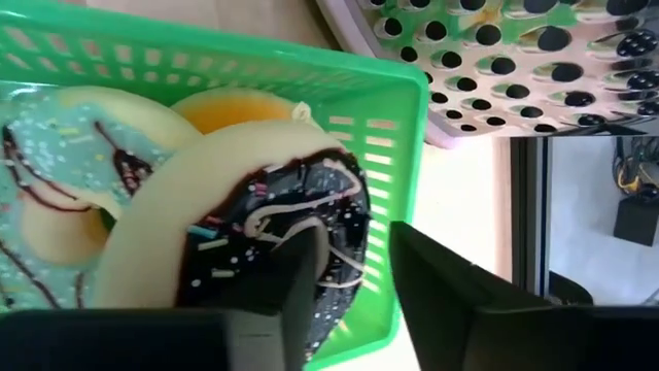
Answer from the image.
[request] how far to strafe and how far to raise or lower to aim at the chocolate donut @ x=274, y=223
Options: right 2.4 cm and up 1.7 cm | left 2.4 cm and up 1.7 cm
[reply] left 2.4 cm and up 1.7 cm
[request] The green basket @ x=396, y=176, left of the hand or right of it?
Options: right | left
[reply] right
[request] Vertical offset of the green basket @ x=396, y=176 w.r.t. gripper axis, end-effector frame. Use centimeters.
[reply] up 0.9 cm
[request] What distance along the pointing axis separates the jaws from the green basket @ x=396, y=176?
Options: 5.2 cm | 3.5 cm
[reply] 3.5 cm
